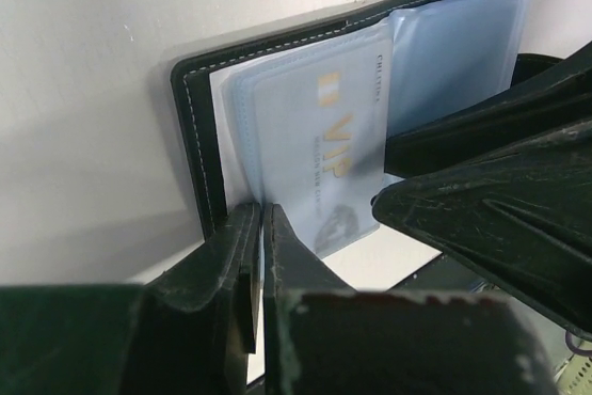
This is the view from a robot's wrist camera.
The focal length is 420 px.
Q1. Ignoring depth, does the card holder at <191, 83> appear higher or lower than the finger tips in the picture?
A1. Higher.

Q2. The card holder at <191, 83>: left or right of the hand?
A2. Left.

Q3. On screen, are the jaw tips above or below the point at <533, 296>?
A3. Above.

